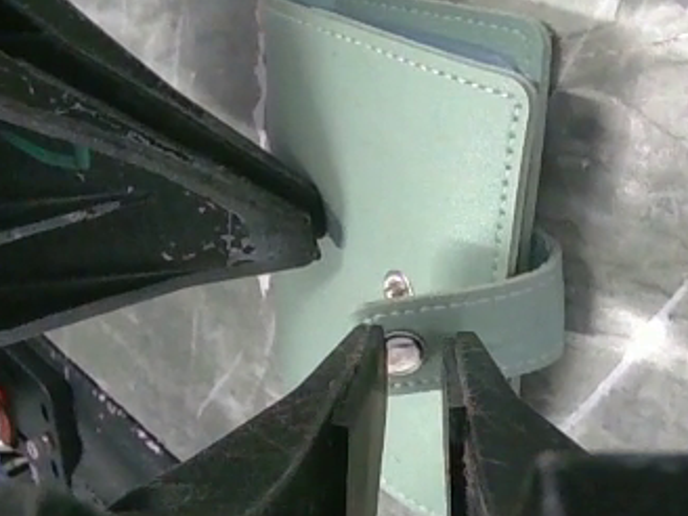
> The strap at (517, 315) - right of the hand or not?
Yes
